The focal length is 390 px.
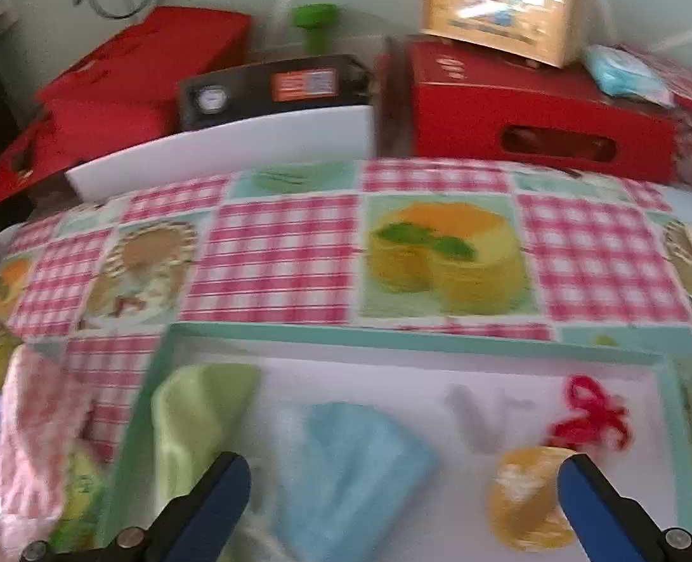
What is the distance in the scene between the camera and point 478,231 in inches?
10.50

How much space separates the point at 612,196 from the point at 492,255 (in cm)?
15.0

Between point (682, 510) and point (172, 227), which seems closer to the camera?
point (682, 510)

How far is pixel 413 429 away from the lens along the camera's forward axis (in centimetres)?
18.3

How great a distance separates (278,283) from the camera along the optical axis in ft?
0.855

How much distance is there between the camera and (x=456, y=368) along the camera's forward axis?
0.197 m

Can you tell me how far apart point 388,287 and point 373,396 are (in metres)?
0.075

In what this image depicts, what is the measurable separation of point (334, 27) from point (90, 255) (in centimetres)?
48.2

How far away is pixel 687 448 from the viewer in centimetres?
12.2

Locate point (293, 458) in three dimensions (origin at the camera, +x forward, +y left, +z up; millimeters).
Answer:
(162, 26, -79)

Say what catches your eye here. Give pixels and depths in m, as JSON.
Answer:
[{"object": "green cloth", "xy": [190, 411], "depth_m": 0.169}, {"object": "light blue cloth", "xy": [348, 479], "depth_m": 0.151}, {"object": "black box", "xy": [273, 86], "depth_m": 0.351}, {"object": "red yarn bow", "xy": [590, 416], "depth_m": 0.149}, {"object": "shallow teal-rimmed tray", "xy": [418, 337], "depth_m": 0.191}]

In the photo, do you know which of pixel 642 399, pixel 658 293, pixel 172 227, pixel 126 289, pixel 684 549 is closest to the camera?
pixel 684 549

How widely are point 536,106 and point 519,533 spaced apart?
1.297 ft

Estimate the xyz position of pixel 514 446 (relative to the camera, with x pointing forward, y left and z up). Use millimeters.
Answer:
(168, -83, -81)

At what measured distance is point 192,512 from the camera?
0.240 ft

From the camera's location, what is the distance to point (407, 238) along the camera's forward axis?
0.270 meters

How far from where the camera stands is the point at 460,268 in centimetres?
24.8

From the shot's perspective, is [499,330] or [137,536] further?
[499,330]
